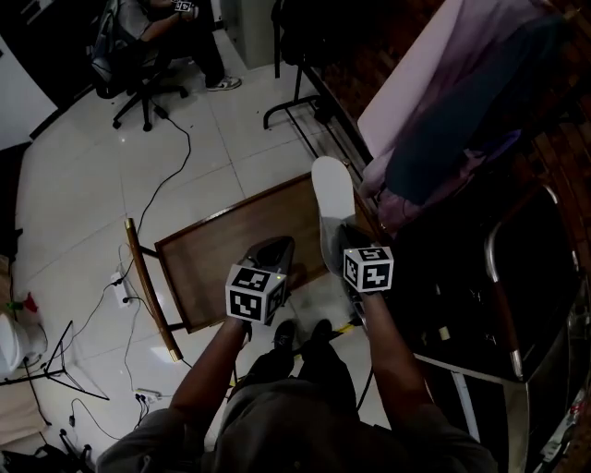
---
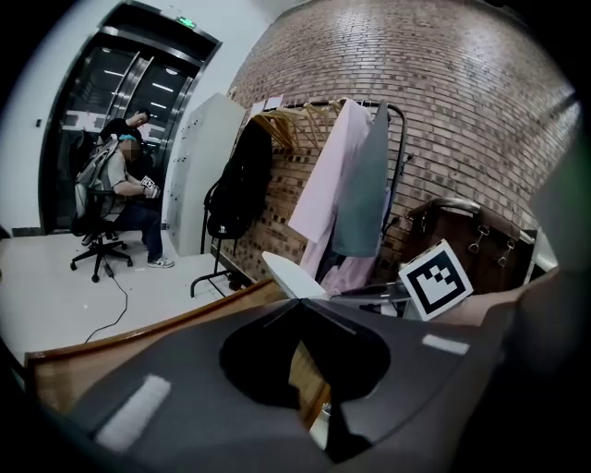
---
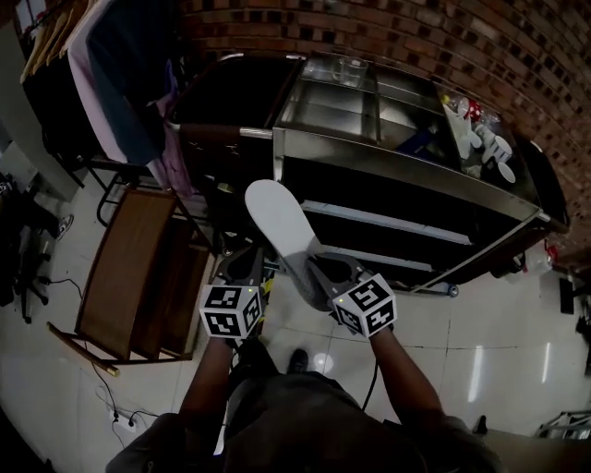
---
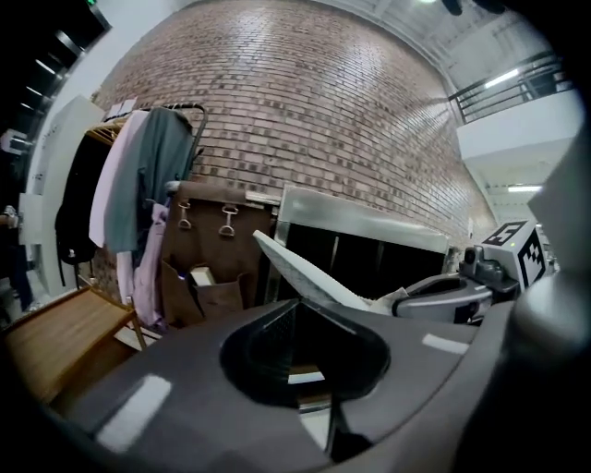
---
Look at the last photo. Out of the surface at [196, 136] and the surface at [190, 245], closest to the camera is the surface at [190, 245].
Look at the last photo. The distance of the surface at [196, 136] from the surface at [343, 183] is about 0.873 m.
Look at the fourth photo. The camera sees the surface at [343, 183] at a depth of 0.867 m.
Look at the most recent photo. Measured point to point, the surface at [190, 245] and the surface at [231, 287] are 0.145 m apart.
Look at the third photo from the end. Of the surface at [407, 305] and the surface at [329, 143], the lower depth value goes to the surface at [407, 305].
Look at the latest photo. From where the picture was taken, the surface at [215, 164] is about 0.710 m away.
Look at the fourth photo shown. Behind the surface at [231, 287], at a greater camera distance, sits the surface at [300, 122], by 0.517 m.
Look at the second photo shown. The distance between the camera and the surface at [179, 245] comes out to 1.298 m.
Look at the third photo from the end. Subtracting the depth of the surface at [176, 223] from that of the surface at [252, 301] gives -0.980 m.
